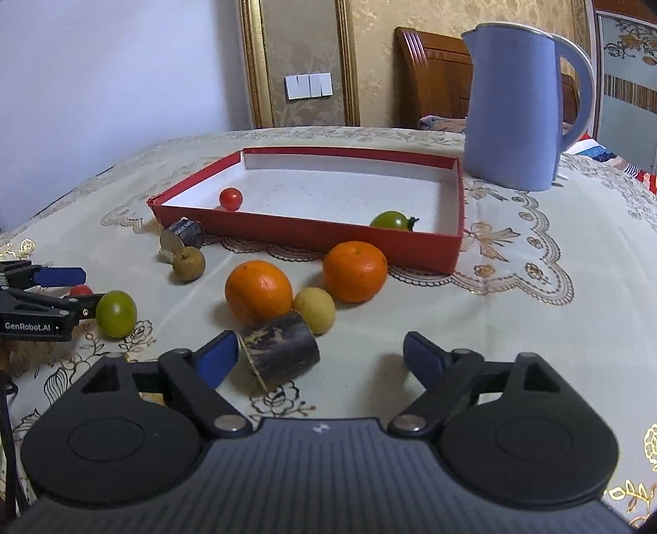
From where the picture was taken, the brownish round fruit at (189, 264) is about 0.233 metres away.
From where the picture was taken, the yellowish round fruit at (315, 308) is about 0.179 metres away.
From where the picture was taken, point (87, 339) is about 0.187 metres away.
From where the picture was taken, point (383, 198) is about 0.331 metres away.
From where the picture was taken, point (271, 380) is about 0.144 metres away.
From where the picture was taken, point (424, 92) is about 1.080 metres away.
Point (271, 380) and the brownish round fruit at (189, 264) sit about 0.133 metres from each other.
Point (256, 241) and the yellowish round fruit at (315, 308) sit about 0.124 metres from each other.
